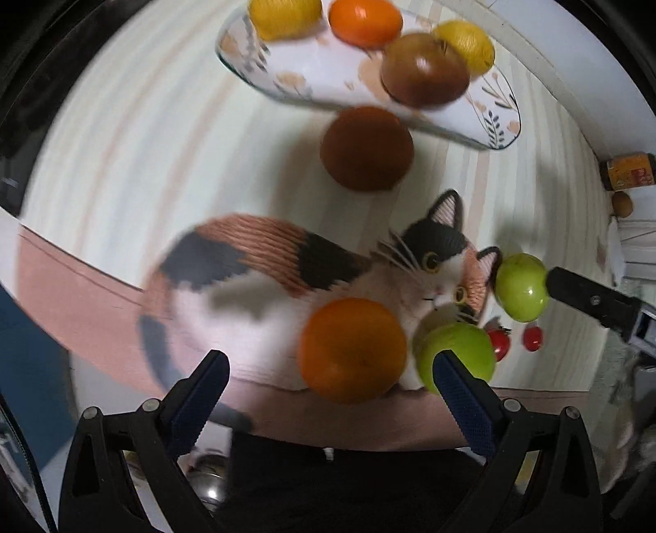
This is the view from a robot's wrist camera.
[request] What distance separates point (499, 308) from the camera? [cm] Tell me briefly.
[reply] Looking through the camera, point (499, 308) is about 19.5 centimeters away.
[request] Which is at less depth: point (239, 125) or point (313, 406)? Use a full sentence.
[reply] Looking at point (239, 125) and point (313, 406), the camera sits closer to point (239, 125).
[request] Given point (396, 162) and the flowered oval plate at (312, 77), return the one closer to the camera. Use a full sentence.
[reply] Comparing how far point (396, 162) and the flowered oval plate at (312, 77) are from the camera, the nearer is point (396, 162).
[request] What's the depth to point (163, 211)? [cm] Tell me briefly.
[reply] Point (163, 211) appears at a camera distance of 14.1 centimeters.
